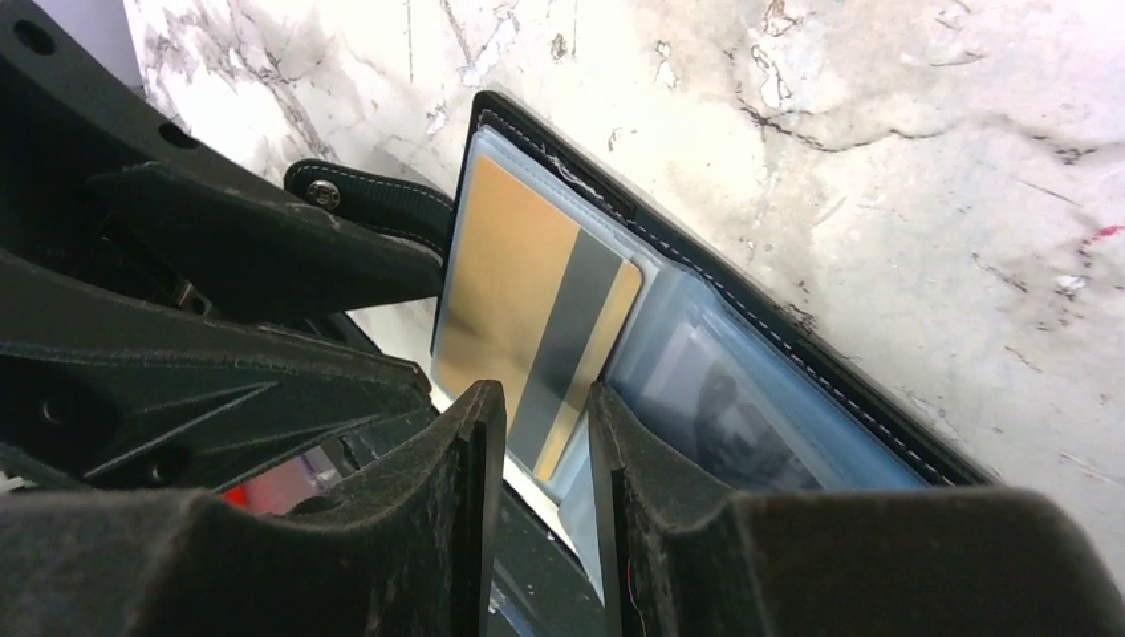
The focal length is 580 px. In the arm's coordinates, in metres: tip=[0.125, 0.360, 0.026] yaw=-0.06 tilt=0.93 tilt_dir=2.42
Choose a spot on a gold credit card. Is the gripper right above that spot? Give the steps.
Gold credit card: pixel (540, 291)
Spot straight below the gripper: (574, 382)
Gap right in the image ≈ -0.010 m
Gap up in the image ≈ 0.024 m
Image right, in the arm's axes = (cos(yaw), sin(yaw)) = (cos(-0.06), sin(-0.06)) = (0.998, -0.060)
Image up, in the arm's axes = (-sin(yaw), cos(yaw)) = (0.060, 0.998)
Move = gap right × image right + gap up × image up = -0.010 × (0.998, -0.060) + 0.024 × (0.060, 0.998) = (-0.009, 0.025) m
Goal = tip + move = (0.125, 0.360) + (-0.009, 0.025) = (0.116, 0.385) m
Distance to move = √((-0.009)² + 0.025²) = 0.027 m
Lined up (within 0.02 m)? 0.027 ≥ 0.02, so no
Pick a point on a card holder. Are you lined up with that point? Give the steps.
Card holder: pixel (743, 315)
Spot straight below the gripper: (574, 382)
Gap right in the image ≈ 0.047 m
Gap up in the image ≈ 0.032 m
Image right, in the arm's axes = (cos(yaw), sin(yaw)) = (cos(-0.06), sin(-0.06)) = (0.998, -0.060)
Image up, in the arm's axes = (-sin(yaw), cos(yaw)) = (0.060, 0.998)
Move = gap right × image right + gap up × image up = 0.047 × (0.998, -0.060) + 0.032 × (0.060, 0.998) = (0.049, 0.029) m
Goal = tip + move = (0.125, 0.360) + (0.049, 0.029) = (0.174, 0.389) m
Distance to move = √(0.049² + 0.029²) = 0.057 m
Lined up (within 0.02 m)? 0.057 ≥ 0.02, so no
